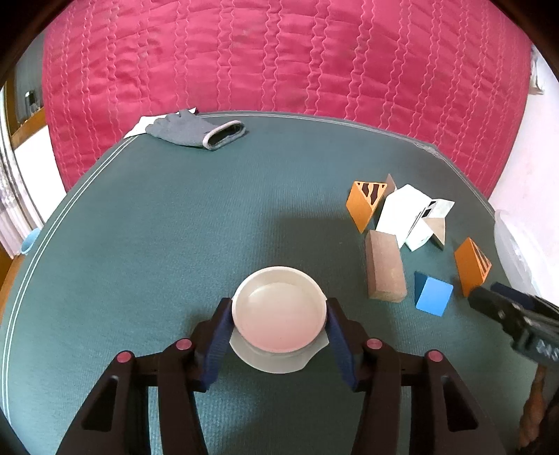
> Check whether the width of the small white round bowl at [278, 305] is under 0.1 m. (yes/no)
yes
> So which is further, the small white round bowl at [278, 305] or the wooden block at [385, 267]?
the wooden block
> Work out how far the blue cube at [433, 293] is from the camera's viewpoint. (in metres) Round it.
0.13 m
